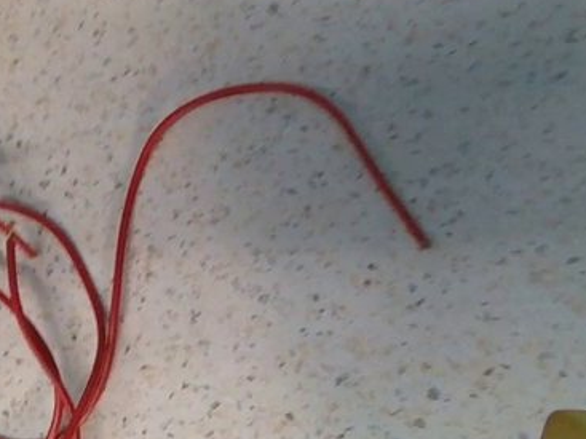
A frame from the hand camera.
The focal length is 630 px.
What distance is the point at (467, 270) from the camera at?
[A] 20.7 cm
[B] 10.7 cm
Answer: A
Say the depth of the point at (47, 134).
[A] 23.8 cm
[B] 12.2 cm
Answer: A
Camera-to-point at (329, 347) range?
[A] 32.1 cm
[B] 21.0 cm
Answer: B
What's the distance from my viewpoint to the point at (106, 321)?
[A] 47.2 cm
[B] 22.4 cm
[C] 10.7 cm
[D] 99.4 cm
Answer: B
